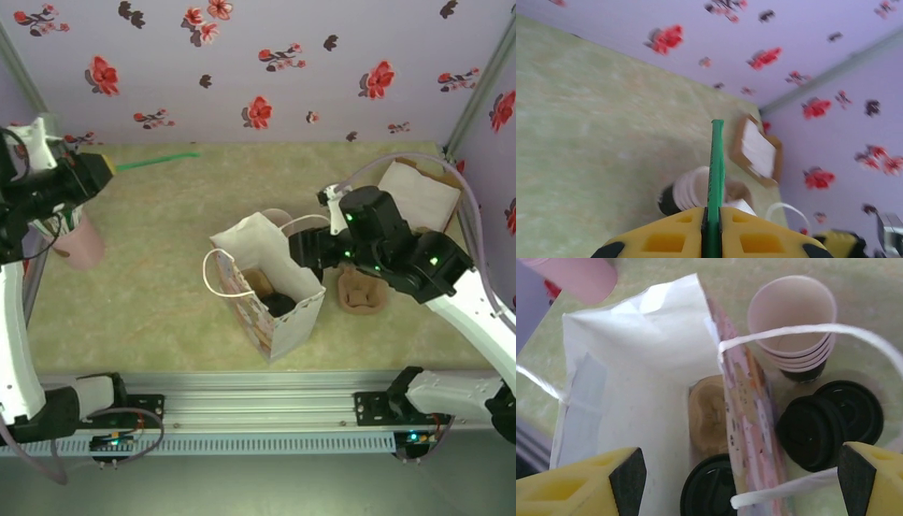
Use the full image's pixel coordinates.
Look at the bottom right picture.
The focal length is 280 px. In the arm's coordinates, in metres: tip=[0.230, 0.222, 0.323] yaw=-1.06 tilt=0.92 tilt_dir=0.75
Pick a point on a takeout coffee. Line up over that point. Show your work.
Takeout coffee: at (709, 489)
Going straight down, the gripper lands at: (810, 474)
Offset right in the picture ≈ -0.087 m
Offset up in the picture ≈ -0.013 m
Picture right, in the arm's axes = (cos(yaw), sin(yaw)) = (cos(-1.06), sin(-1.06)) = (0.489, -0.872)
Picture up, in the arm's axes = (-sin(yaw), cos(yaw)) = (0.872, 0.489)
Move = offset right × picture right + offset up × picture up = -0.087 × (0.489, -0.872) + (-0.013) × (0.872, 0.489) = (-0.054, 0.070) m
New position = tip + move = (0.230, 0.222) + (-0.054, 0.070) = (0.176, 0.292) m
Length of the move = √((-0.054)² + 0.070²) = 0.088 m
Lined up before moving (within 0.02 m)? 0.088 ≥ 0.02, so no
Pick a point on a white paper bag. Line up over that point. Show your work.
White paper bag: at (648, 362)
Going straight down, the gripper lands at: (810, 474)
Offset right in the picture ≈ -0.146 m
Offset up in the picture ≈ 0.112 m
Picture right, in the arm's axes = (cos(yaw), sin(yaw)) = (cos(-1.06), sin(-1.06)) = (0.489, -0.872)
Picture up, in the arm's axes = (-sin(yaw), cos(yaw)) = (0.872, 0.489)
Move = offset right × picture right + offset up × picture up = -0.146 × (0.489, -0.872) + 0.112 × (0.872, 0.489) = (0.026, 0.182) m
New position = tip + move = (0.230, 0.222) + (0.026, 0.182) = (0.256, 0.404) m
Length of the move = √(0.026² + 0.182²) = 0.184 m
Lined up before moving (within 0.02 m)? 0.184 ≥ 0.02, so no
